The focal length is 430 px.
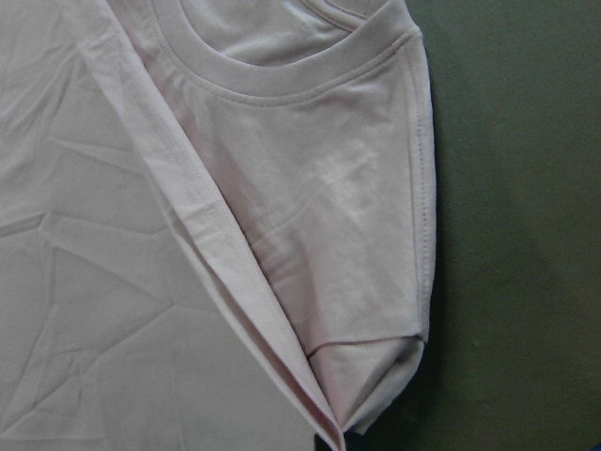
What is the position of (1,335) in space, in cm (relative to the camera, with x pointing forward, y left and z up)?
(25.3, 17.6, -6.6)

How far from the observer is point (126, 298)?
23.1 centimetres

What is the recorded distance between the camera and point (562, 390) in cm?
17.0

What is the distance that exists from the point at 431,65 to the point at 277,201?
0.313 feet

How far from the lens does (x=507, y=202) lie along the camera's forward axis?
18.4 cm

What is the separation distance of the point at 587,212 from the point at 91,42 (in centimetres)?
27.4

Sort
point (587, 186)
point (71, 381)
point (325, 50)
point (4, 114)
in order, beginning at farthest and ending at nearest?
point (4, 114)
point (71, 381)
point (325, 50)
point (587, 186)

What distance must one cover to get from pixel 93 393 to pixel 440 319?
0.183m

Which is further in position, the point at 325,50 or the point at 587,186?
the point at 325,50

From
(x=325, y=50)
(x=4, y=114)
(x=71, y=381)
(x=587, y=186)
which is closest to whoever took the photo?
(x=587, y=186)

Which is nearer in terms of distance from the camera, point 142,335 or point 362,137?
point 362,137

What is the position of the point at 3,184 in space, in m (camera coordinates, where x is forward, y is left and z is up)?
(0.265, 0.183, 0.024)

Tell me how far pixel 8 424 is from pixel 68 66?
0.692 ft

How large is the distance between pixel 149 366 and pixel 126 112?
139 mm

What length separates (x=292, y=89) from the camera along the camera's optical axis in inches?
8.53

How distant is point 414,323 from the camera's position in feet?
0.609

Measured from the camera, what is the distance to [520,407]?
0.569ft

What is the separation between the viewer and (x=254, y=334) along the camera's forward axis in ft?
0.674

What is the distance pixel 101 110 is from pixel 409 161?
176mm

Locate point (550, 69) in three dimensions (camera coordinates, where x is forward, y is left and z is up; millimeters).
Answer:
(185, -106, 66)

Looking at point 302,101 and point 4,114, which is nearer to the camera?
point 302,101

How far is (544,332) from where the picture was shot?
174mm

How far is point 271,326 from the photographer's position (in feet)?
0.658
